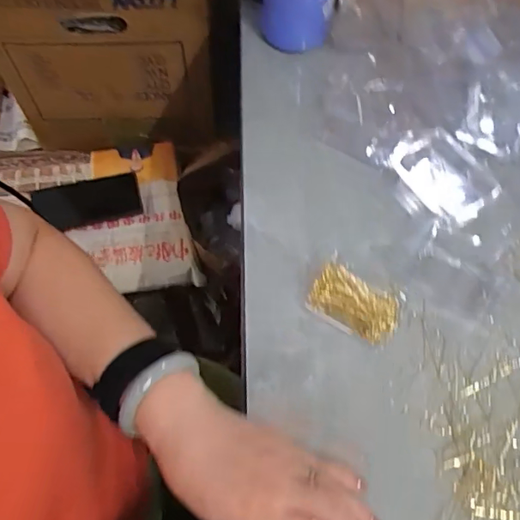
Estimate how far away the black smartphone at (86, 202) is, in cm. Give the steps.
Edges: (34, 210), (139, 190)
Real size parallel to the image plane ≈ 16.2 cm
Size in pixels = √((139 − 34)² + (210 − 190)²) = 107 px
Focal length ≈ 490 px
Depth = focal length × real size ÷ size in pixels = 490 × 16.2 ÷ 107 = 74.2 cm
